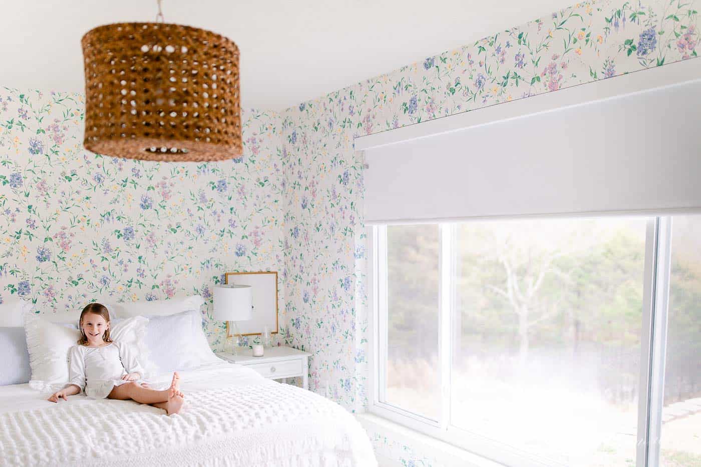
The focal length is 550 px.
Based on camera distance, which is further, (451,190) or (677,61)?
(451,190)

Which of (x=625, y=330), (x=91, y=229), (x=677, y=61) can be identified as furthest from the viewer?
(x=91, y=229)

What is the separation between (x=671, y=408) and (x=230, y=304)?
9.10 feet

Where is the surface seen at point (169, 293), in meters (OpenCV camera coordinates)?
(-1.33, 0.44, 4.09)

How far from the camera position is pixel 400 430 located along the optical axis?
339 centimetres

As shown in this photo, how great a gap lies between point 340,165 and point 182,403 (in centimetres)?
200

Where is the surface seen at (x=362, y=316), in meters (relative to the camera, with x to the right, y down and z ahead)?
(0.08, 0.56, 3.73)

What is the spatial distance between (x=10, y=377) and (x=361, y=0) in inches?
106

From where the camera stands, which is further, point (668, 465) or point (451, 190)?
point (451, 190)

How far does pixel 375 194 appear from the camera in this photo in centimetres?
353

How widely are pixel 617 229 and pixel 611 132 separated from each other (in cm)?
47

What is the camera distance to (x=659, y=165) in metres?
2.13

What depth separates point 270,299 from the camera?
448 cm

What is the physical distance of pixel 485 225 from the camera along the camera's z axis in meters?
3.30

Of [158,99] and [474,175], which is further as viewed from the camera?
[474,175]

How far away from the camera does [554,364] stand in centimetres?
289

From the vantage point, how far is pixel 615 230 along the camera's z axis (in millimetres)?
2506

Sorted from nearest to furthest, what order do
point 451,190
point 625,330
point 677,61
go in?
point 677,61, point 625,330, point 451,190

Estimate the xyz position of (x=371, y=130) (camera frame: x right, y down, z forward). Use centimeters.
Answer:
(14, -66, 357)

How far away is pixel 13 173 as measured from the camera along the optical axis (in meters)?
3.57

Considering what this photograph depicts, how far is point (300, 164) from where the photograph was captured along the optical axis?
433 centimetres

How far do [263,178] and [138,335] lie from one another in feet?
5.50

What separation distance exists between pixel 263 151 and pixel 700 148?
3169 millimetres
